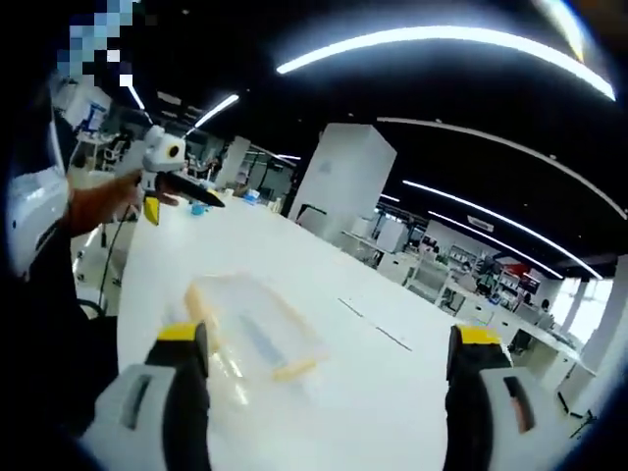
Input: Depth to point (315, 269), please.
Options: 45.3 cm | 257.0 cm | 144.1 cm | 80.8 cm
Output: 80.8 cm
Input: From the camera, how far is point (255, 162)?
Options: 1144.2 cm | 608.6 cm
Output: 608.6 cm
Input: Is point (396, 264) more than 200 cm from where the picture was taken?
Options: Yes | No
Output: Yes
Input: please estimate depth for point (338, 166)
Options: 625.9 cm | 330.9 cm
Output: 330.9 cm
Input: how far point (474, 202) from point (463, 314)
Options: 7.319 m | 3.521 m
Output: 3.521 m
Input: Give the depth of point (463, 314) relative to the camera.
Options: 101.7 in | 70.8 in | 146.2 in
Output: 70.8 in
